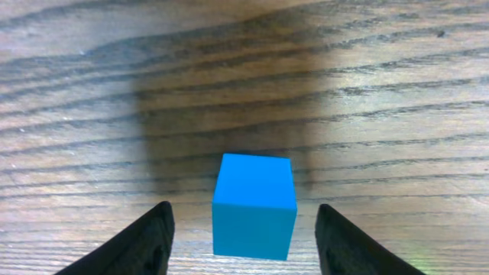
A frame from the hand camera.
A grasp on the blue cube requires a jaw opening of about 25mm.
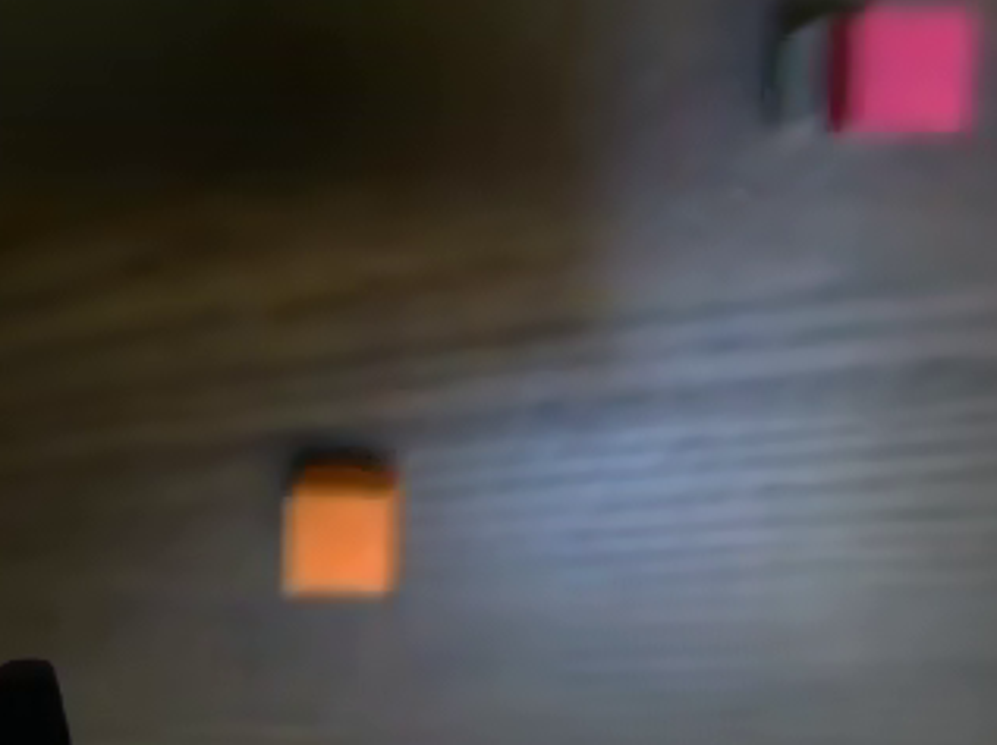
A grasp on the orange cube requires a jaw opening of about 28mm.
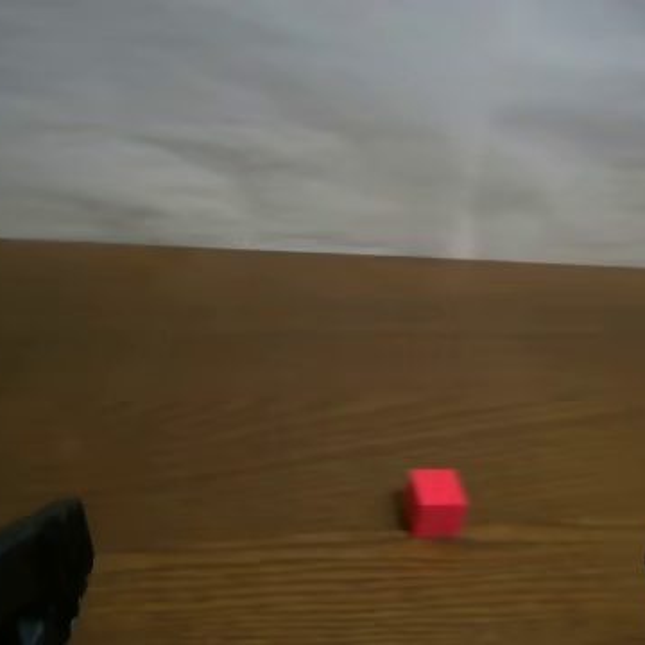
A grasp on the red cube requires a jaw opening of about 31mm.
